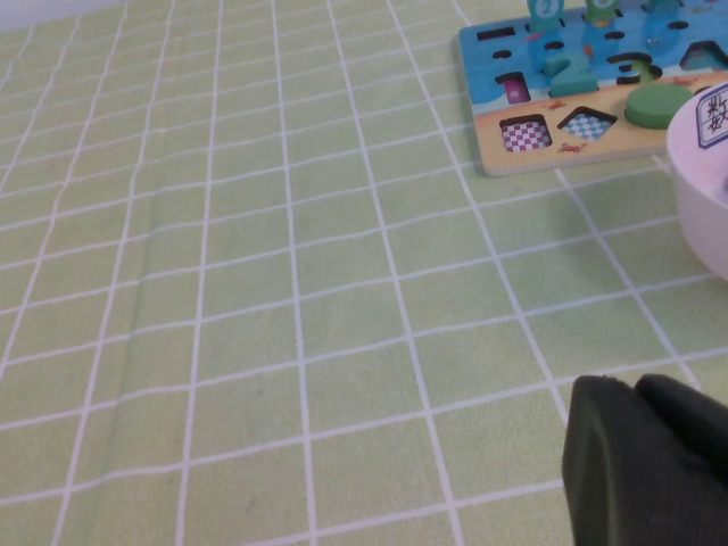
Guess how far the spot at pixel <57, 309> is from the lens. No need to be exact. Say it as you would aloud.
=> Three hundred fifty-five millimetres
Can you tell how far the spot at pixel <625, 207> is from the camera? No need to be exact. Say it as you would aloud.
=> Three hundred thirty millimetres
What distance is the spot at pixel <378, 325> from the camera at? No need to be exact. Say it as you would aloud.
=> Three hundred four millimetres
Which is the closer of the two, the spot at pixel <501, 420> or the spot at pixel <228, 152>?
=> The spot at pixel <501, 420>
